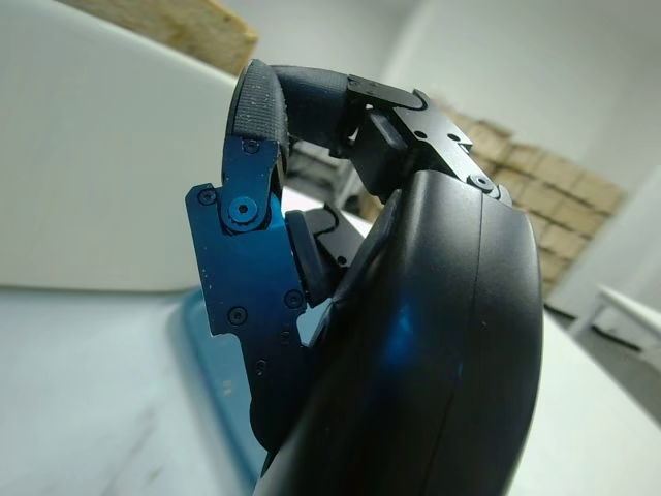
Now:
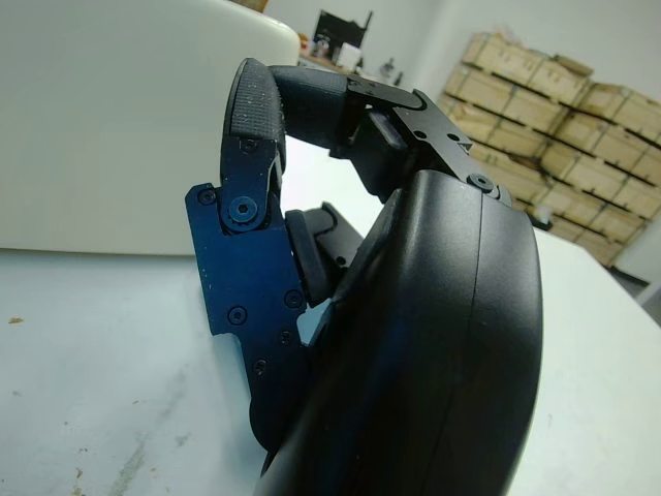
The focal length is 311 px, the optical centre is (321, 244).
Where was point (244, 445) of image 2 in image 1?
[217, 478]
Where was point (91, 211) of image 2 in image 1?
[61, 245]
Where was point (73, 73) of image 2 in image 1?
[64, 117]
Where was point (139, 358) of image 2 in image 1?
[106, 394]
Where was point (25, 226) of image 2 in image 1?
out of view
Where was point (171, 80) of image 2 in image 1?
[157, 127]
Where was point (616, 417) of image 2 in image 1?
[557, 435]
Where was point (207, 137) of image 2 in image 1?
[185, 179]
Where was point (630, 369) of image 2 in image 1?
[565, 391]
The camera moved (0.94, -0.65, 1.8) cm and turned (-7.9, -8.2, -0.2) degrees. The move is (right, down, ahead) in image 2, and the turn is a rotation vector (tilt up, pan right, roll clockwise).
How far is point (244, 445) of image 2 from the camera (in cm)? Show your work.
Same point in image 1: (217, 478)
Lens distortion: small
Without the rotation = (217, 478) rotated by (7.9, 8.2, 0.2) degrees = (270, 410)
Parallax in y = 410 - 445 = -35 px
Pixels from centre = 410 - 244 = 166 px
Depth = (focal length * move down - pixels from centre * move ahead) / parallax = (311 * (-0.65) - 166 * 1.8) / (-35) = (-202.15 - 298.8) / (-35) = -500.95 / (-35) = 14.3 cm
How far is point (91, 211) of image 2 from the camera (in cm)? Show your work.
Same point in image 1: (61, 245)
Lens distortion: small
Without the rotation = (61, 245) rotated by (7.9, 8.2, 0.2) degrees = (127, 203)
Parallax in x = 127 - 91 = 36 px
Pixels from centre = 127 - 321 = -194 px
Depth = (focal length * move right - pixels from centre * move ahead) / parallax = (311 * 0.94 - (-194) * 1.8) / 36 = (292.34 - (-349.2)) / 36 = 641.54 / 36 = 17.8 cm
